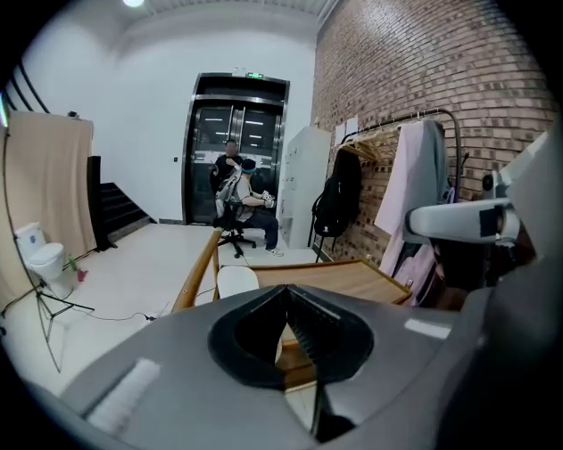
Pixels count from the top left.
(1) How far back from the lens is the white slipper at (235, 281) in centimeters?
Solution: 35
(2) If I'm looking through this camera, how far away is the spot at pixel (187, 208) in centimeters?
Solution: 247
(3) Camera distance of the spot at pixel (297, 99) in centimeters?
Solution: 215
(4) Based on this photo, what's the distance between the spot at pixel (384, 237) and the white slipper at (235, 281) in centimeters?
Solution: 114
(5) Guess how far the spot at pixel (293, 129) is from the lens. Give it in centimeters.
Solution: 236
